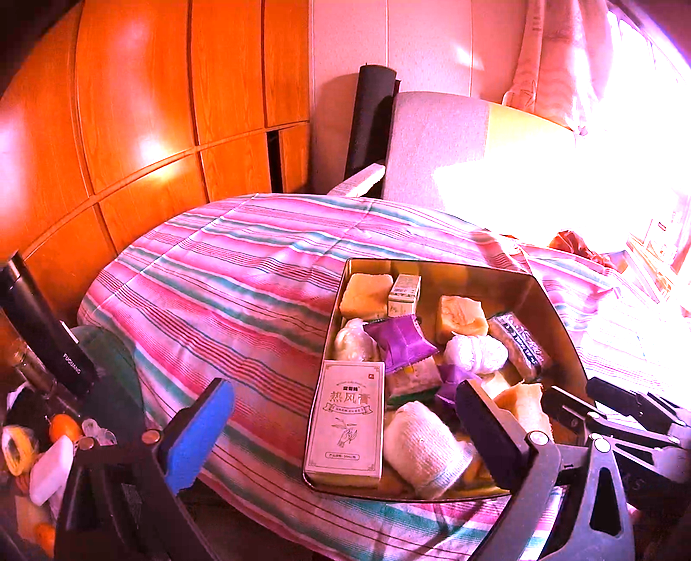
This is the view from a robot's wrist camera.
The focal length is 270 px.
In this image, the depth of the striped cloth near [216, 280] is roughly 39 cm.
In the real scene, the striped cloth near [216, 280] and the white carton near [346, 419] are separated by 32 cm, point to point.
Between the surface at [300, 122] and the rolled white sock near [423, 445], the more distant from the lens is the surface at [300, 122].
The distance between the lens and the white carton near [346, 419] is 18 cm.
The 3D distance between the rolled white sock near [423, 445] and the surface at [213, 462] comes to 19 cm.
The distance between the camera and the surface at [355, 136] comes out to 99 cm.
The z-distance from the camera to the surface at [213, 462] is 19 cm.
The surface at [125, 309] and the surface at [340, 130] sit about 127 cm from each other.
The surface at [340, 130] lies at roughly 116 cm from the camera.
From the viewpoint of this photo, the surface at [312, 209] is 57 cm away.
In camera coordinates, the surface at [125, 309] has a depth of 33 cm.
